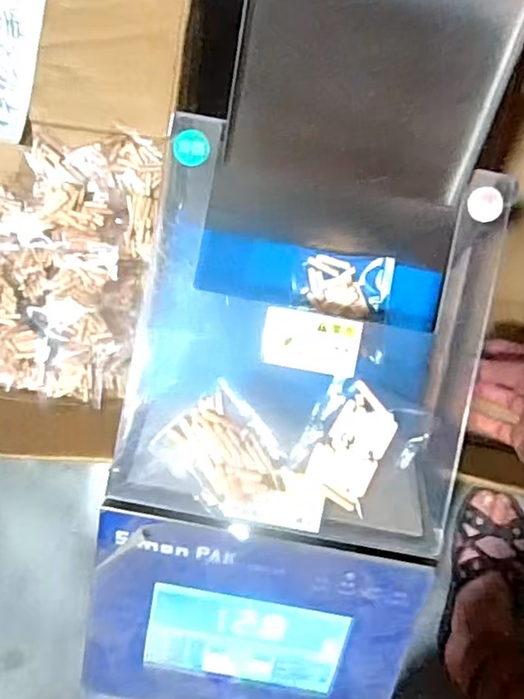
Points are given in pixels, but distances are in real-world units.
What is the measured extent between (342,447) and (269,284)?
174mm

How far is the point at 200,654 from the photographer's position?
20.71 inches

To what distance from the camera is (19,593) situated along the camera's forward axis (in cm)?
87.4

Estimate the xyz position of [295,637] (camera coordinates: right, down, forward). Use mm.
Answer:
(27, 228, 512)

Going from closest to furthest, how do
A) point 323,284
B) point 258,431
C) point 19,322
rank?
1. point 258,431
2. point 323,284
3. point 19,322

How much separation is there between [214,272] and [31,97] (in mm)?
398

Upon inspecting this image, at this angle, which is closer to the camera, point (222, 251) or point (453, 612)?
point (222, 251)

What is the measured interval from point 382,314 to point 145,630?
32.9 centimetres

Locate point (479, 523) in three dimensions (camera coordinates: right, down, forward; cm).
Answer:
(28.2, 22.6, 84.1)

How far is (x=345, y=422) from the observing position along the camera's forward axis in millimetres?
458

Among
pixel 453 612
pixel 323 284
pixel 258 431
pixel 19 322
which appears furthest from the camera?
pixel 453 612

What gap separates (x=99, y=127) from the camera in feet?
2.56

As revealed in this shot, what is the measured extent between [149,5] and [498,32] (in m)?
0.49

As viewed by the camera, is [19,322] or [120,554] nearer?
[120,554]

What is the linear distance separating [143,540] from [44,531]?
1.465 ft

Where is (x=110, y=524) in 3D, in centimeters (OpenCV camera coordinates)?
(-11.2, 12.9, 47.1)

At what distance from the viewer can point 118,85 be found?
0.77 meters

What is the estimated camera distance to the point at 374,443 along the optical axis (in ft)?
1.49

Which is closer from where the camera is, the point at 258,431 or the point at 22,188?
the point at 258,431

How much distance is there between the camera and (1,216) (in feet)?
2.52

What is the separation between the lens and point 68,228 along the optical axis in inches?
29.75

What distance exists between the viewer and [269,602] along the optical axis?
1.660 feet

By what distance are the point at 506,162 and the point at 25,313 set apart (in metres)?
0.63
